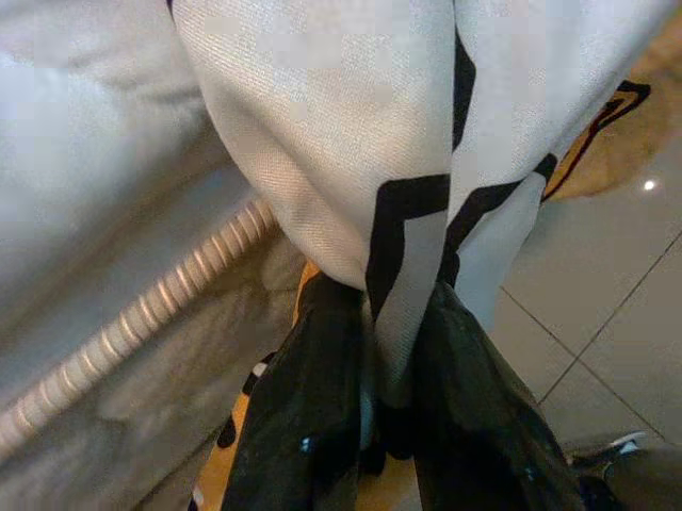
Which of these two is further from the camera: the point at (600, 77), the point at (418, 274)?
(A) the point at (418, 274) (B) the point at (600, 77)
B
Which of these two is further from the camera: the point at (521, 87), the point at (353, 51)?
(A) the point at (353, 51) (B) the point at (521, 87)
B
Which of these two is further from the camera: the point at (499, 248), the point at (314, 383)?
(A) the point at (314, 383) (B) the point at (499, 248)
B
